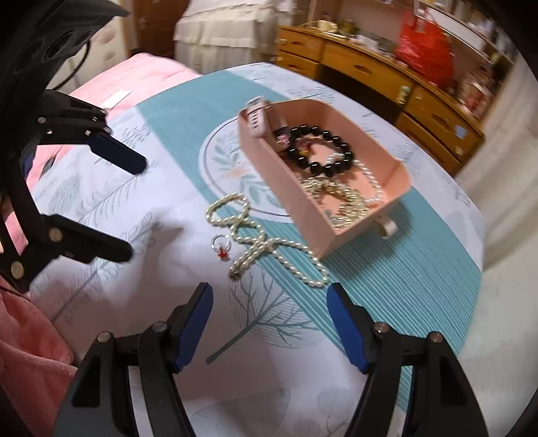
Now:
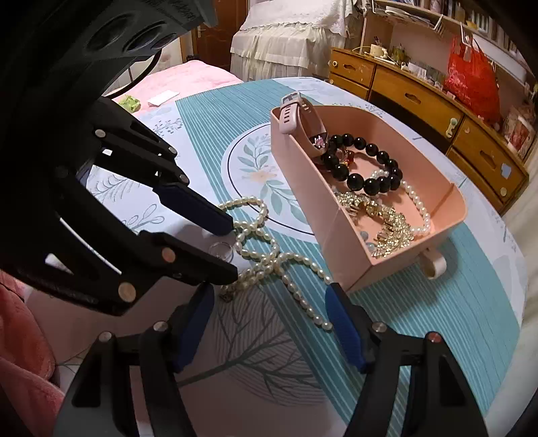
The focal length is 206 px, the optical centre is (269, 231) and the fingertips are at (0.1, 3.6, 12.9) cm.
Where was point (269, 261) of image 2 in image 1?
[260, 243]
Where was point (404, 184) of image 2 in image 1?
[357, 163]
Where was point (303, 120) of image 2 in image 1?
[268, 120]
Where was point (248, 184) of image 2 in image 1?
[228, 182]
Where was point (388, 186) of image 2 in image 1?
[344, 167]
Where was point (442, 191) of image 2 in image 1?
[389, 167]
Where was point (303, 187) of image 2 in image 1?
[274, 179]
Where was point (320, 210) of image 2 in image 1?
[291, 197]
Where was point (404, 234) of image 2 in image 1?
[360, 206]
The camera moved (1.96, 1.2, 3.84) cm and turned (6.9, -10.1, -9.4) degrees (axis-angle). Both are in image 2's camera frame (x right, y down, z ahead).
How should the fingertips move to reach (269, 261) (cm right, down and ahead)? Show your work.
Same point in image 1: (260, 243)
Lens distortion: small
With the camera's turn undone = (260, 243) rotated by (-6.9, 10.1, 9.4) degrees = (293, 270)
Shift in x = 293 − 269 = 24 px
Pixels from centre = 293 − 269 = 24 px
Depth = (focal length × move right − pixels from centre × move ahead) / shift = (206 × 1.96 − 24 × 3.84) / 24 = (403.76 − 92.16) / 24 = 311.6 / 24 = 13.0 cm
Right of the camera = (x − centre x) × depth / focal length = (269 − 269) × 13.0 / 206 = 0.0 cm
Down from the camera = (y − centre y) × depth / focal length = (261 − 231) × 13.0 / 206 = 1.9 cm
From the fingertips = (right, down, depth) − fingertips = (0.0, 1.9, 13.0) − (0.1, 3.6, 12.9) = (-0.1, -1.7, 0.1) cm
Would closing now pinch that exact spot? maybe
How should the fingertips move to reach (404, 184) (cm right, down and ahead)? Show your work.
Same point in image 1: (357, 163)
Lens distortion: too large to triangulate
Depth by eye ≈ 17.8 cm
Right of the camera ≈ 14.1 cm
Down from the camera ≈ -4.9 cm
From the fingertips = (right, down, depth) − fingertips = (14.1, -4.9, 17.8) − (0.1, 3.6, 12.9) = (14.0, -8.5, 4.9) cm
Would closing now pinch that exact spot? no
